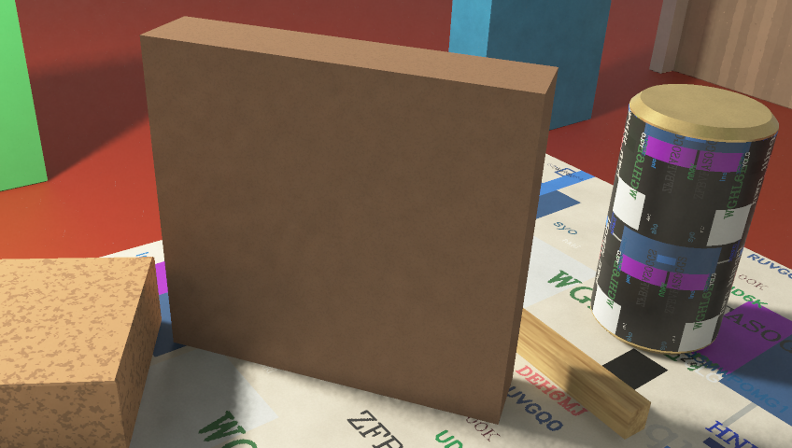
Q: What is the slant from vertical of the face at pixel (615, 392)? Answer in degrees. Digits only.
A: 90
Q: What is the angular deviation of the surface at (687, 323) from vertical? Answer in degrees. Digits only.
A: 0
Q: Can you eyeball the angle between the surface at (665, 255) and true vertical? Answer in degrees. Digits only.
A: 0
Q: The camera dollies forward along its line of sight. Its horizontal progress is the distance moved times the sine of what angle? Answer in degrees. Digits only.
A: 61
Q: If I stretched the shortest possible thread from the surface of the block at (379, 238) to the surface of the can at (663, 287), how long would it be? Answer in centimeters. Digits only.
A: 6
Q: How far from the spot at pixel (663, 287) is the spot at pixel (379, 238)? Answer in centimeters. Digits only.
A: 15
